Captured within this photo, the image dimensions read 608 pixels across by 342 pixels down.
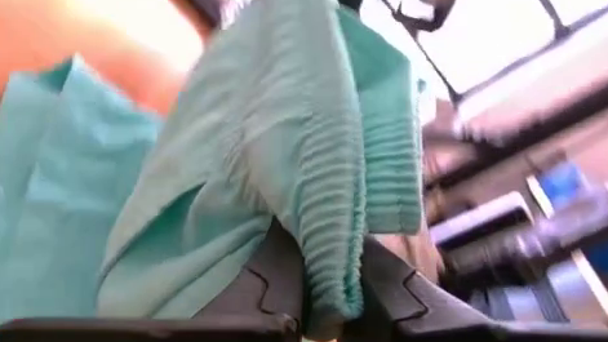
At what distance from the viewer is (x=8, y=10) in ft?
1.077

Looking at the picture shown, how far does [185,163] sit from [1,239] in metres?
0.189

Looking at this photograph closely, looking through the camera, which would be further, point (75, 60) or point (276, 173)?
point (75, 60)

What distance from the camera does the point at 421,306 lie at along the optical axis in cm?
6.3

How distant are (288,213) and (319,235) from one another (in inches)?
0.40

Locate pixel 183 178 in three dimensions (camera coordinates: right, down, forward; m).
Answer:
(-0.037, 0.002, 0.125)

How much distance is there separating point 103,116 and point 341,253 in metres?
0.320

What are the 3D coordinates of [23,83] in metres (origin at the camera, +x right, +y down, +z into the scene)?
(-0.214, -0.067, 0.297)

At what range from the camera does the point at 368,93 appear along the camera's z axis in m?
0.107

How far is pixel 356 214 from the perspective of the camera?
85 millimetres

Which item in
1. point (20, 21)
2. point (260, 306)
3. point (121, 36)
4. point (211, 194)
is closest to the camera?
point (260, 306)

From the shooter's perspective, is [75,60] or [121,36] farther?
[121,36]

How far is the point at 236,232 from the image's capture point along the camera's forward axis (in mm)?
109

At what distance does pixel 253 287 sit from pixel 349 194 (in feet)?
0.094

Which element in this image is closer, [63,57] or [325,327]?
[325,327]

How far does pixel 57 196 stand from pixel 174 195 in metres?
0.201

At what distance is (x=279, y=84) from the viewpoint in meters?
0.104

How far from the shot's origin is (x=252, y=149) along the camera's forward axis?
102 millimetres

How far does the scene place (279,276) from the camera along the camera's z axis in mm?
71

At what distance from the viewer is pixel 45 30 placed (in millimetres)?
352

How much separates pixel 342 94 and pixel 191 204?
59 millimetres

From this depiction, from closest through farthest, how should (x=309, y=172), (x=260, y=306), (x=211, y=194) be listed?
(x=260, y=306), (x=309, y=172), (x=211, y=194)

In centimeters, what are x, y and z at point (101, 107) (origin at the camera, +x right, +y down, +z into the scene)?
(-17.4, -5.4, 34.1)
